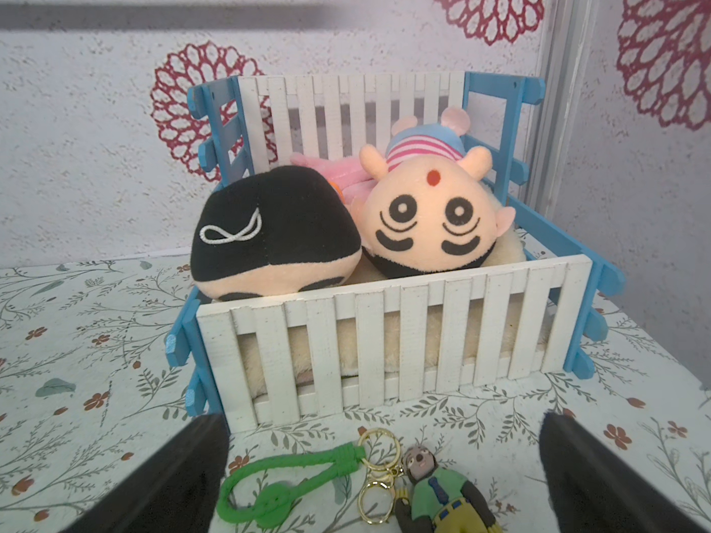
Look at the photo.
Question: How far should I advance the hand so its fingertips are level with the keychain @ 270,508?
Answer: Approx. 5.4 cm.

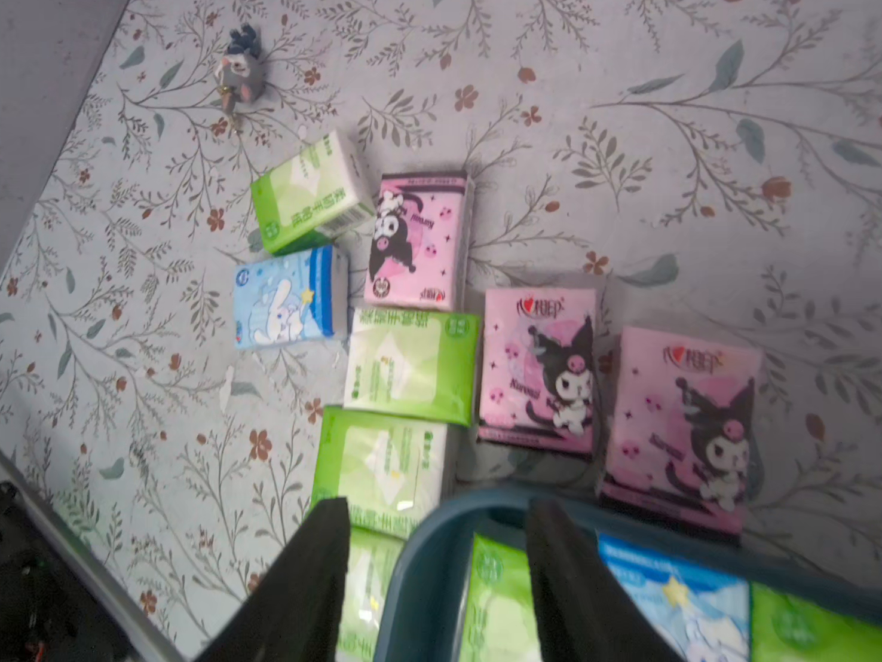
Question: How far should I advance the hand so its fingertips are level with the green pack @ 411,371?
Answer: Approx. 10.7 cm.

